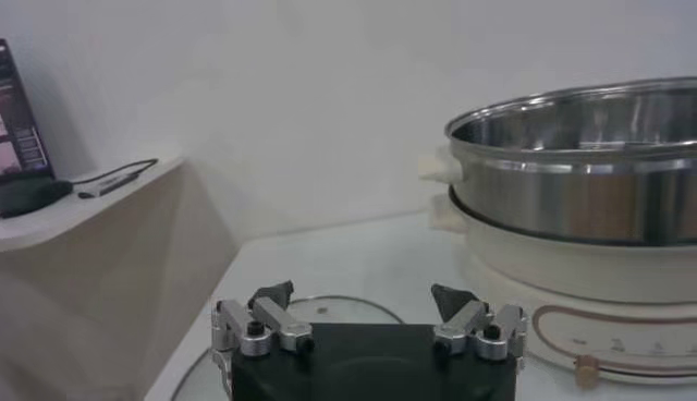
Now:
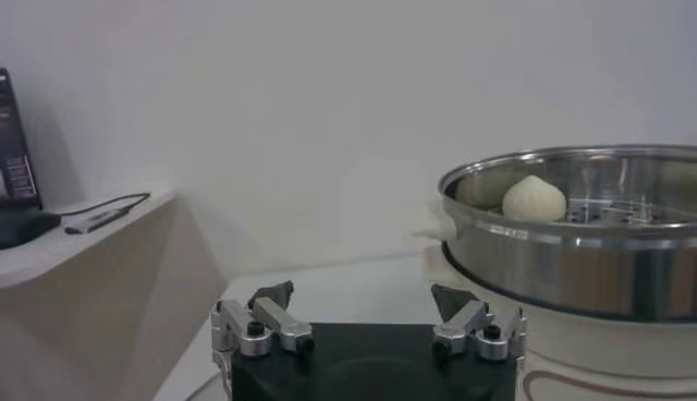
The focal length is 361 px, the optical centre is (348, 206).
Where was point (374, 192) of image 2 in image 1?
[380, 149]
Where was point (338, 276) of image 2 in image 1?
[347, 234]
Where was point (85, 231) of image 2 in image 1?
[97, 195]
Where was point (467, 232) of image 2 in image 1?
[474, 172]
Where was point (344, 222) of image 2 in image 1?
[352, 181]
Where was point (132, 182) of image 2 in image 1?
[140, 150]
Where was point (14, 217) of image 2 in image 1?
[28, 185]
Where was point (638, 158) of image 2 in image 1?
[653, 94]
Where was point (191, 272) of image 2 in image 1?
[203, 238]
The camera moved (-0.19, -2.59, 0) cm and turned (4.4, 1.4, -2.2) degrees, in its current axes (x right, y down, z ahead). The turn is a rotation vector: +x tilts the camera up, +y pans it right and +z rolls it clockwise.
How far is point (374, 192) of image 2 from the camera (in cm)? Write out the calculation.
Match in image 1: (380, 149)
Lens distortion: small
Without the rotation = (380, 149) rotated by (-4.4, -1.4, 2.2) degrees = (372, 178)
Disparity in y = 178 - 192 = -14 px
Pixels from centre = 178 - 206 = -28 px
Depth = (focal length × move down - pixels from centre × move ahead) / disparity = (361 × (-2.59) - (-28) × 0) / (-14) = (-934.99 - 0) / (-14) = -934.99 / (-14) = 66.8 cm
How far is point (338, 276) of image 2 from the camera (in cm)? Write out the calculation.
Match in image 1: (347, 234)
Lens distortion: small
Without the rotation = (347, 234) rotated by (-4.4, -1.4, 2.2) degrees = (337, 262)
Disparity in y = 262 - 276 = -14 px
Pixels from centre = 262 - 206 = 56 px
Depth = (focal length × move down - pixels from centre × move ahead) / disparity = (361 × (-2.59) - 56 × 0) / (-14) = (-934.99 - 0) / (-14) = -934.99 / (-14) = 66.8 cm
